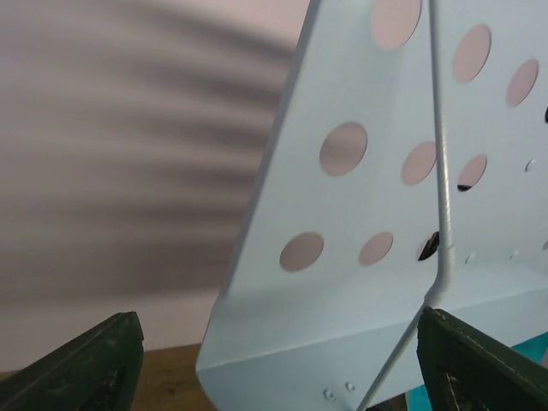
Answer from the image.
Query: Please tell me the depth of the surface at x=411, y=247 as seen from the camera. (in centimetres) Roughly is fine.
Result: 17cm
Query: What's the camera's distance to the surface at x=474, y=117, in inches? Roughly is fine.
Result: 6in
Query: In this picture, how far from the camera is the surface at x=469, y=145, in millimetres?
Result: 150mm
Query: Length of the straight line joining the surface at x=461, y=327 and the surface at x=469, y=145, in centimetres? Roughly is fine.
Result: 10cm
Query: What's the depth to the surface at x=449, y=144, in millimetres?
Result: 141mm
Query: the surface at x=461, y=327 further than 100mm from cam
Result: No
